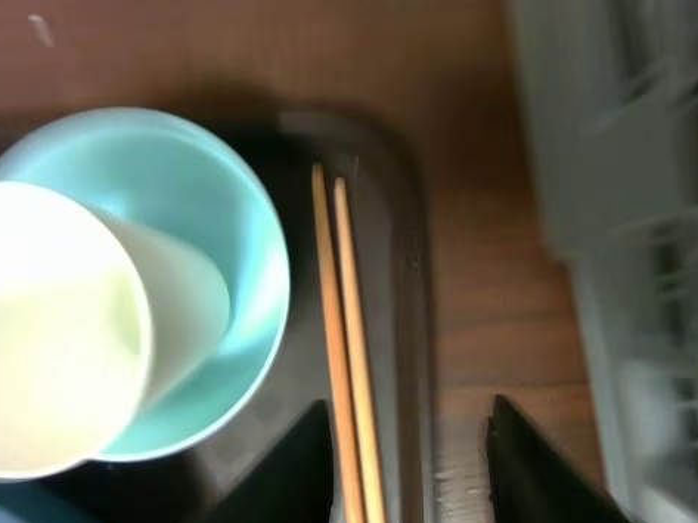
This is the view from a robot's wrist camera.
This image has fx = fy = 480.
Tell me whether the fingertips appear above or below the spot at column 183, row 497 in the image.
above

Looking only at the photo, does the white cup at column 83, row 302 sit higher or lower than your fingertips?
higher

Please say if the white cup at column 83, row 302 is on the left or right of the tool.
left

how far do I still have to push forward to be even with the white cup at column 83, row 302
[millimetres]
41

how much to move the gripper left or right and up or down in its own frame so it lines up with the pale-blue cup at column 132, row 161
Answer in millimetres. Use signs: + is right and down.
(-101, -32)

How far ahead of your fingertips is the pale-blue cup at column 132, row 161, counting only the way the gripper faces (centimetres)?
10.5

